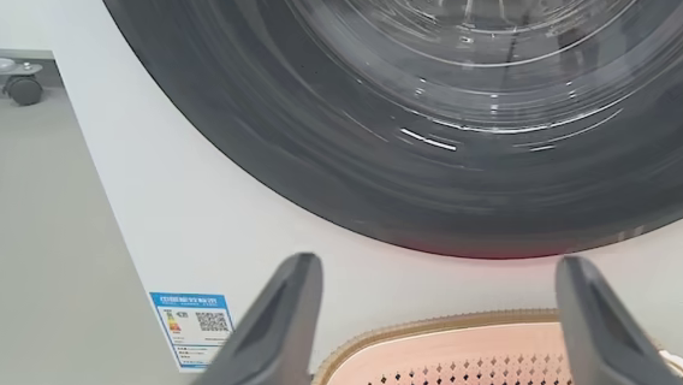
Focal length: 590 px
Report the depth value at point x=113, y=326. Answer in mm. No need to be exact. Tell me briefly.
Answer: Estimated at 711 mm.
Find the difference in distance from the camera, point x=277, y=212 versus point x=636, y=93. Answer in mm. No need to be exact. Tell me briefly.
Answer: Depth difference is 121 mm.
distance from camera to point x=545, y=106 (mm)? No need to be exact. Tell me briefly.
Answer: Roughly 403 mm.
I need to know which of point x=82, y=279 and point x=658, y=212 is farther from the camera. Tell me briefly.
Answer: Point x=82, y=279 is further.
